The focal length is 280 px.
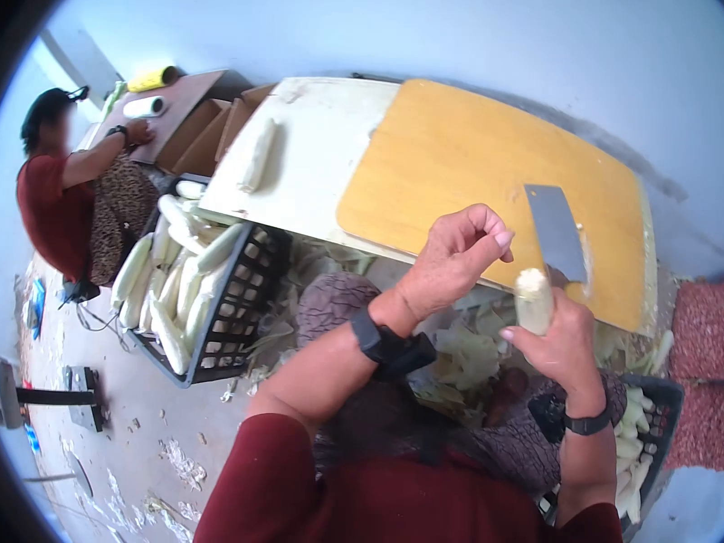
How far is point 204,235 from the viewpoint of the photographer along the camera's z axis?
0.56 metres

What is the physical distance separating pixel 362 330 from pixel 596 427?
285 millimetres

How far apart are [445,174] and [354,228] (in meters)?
0.17

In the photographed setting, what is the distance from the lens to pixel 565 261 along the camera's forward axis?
358mm

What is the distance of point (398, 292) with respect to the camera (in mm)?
243

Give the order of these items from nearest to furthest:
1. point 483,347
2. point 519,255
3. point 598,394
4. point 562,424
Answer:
point 598,394, point 562,424, point 519,255, point 483,347

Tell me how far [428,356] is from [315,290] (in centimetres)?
14.6

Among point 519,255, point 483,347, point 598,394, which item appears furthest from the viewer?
point 483,347

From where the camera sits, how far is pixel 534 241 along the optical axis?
0.38 meters

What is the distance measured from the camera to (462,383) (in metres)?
0.54

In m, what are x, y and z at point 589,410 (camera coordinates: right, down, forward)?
(0.233, 0.148, 0.191)

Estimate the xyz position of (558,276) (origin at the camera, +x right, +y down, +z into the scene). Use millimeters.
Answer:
(298, 8, 349)

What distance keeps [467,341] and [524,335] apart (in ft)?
1.26

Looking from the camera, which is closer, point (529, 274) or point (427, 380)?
point (529, 274)

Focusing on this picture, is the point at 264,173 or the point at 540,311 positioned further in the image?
the point at 264,173

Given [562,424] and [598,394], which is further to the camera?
[562,424]

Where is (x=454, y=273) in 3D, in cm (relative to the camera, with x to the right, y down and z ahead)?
(7.3, 0.1, 21.2)

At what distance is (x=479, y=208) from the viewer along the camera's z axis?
224 millimetres

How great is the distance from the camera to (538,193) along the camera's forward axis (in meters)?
0.40

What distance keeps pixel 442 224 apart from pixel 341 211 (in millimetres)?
224

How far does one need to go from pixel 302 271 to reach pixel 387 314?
539 mm

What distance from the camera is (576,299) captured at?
0.34 meters

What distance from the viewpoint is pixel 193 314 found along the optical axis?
0.53m
